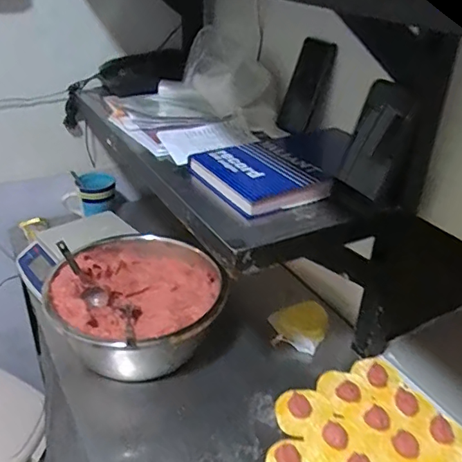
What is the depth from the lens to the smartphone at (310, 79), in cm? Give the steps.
Edges: (323, 40), (290, 133)
Actual size parallel to the image plane ≈ 17.8 cm
Apparent size = √((323 − 290)² + (133 − 40)²) = 99 px
Focal length ≈ 500 px
Depth = focal length × actual size / apparent size = 500 × 17.8 / 99 = 89.9 cm
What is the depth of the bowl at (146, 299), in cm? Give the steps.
Edges: (43, 297), (227, 297)
Actual size parallel to the image plane ≈ 31.3 cm
Apparent size = 227 − 43 = 184 px
Depth = focal length × actual size / apparent size = 500 × 31.3 / 184 = 85.1 cm
